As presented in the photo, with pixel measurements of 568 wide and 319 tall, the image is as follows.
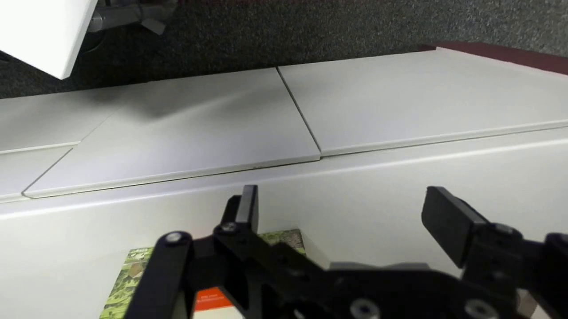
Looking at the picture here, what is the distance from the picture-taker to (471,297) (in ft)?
0.247

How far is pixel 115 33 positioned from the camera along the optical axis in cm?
113.3

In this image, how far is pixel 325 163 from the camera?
0.466 meters

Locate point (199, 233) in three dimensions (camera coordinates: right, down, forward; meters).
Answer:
(-0.120, 0.102, 0.462)

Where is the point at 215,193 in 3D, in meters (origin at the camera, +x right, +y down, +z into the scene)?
(-0.091, 0.042, 0.437)

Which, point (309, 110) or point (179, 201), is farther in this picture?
point (309, 110)

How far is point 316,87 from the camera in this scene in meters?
0.856

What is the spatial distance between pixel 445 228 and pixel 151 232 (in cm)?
40.4

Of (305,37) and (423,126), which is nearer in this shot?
(423,126)

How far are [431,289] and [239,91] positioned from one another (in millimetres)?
844

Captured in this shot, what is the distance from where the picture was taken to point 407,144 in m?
0.516

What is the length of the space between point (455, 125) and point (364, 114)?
0.525 feet

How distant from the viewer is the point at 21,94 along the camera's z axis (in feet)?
3.875

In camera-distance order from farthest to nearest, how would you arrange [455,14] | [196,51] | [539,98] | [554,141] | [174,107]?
[455,14]
[196,51]
[174,107]
[539,98]
[554,141]

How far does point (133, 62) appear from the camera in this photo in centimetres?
117.7

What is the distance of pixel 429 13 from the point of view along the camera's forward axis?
1.292 meters

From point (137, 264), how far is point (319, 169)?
0.275m

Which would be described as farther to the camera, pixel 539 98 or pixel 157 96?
pixel 157 96

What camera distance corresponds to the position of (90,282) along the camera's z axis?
0.479m

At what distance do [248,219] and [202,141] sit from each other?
47.8cm

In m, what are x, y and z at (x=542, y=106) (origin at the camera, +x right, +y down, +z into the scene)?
(0.471, -0.100, 0.595)

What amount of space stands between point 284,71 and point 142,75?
53.8 centimetres

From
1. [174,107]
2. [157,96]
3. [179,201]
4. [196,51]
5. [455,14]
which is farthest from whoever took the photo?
[455,14]
